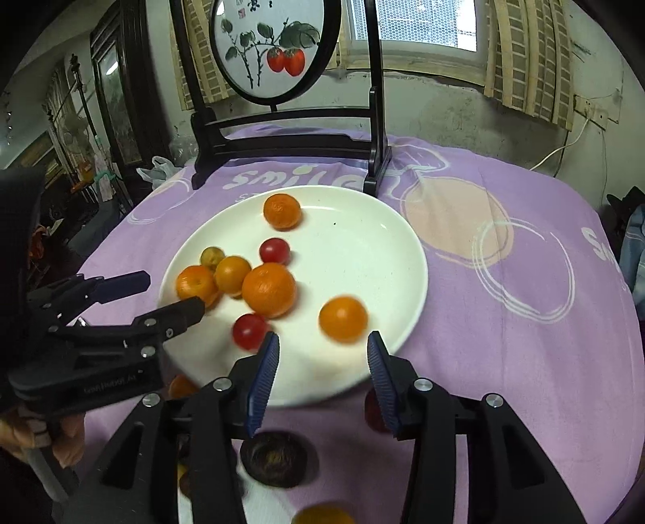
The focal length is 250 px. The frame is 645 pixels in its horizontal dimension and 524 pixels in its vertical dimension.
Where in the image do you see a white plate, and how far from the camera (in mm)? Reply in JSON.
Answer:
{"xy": [375, 242], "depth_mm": 252}

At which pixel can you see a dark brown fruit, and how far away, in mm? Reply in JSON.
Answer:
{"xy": [276, 458], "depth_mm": 125}

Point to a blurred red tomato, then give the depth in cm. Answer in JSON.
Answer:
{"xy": [249, 331], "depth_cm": 17.7}

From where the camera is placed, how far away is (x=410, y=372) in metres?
0.086

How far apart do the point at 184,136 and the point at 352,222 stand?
141.4cm

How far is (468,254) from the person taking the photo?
0.764 feet

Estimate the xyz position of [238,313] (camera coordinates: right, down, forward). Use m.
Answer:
(-0.079, 0.036, 0.218)

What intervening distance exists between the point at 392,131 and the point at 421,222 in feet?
2.547

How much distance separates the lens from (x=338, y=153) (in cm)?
35.7

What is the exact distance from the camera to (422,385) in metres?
0.074

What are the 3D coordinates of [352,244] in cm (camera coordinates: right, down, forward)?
(3.0, -3.3, 26.0)

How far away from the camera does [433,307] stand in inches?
8.08

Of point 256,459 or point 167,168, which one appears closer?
point 256,459

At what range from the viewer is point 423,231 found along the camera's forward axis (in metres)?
0.265

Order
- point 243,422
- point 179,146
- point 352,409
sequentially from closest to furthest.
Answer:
point 243,422 → point 352,409 → point 179,146

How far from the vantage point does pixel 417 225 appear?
10.75 inches

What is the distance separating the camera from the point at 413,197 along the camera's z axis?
0.304m

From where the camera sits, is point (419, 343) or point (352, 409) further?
point (419, 343)

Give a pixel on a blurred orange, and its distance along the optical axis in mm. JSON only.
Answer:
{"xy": [344, 319], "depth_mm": 170}

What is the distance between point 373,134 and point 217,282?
279 millimetres

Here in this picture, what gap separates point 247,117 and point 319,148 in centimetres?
14.2
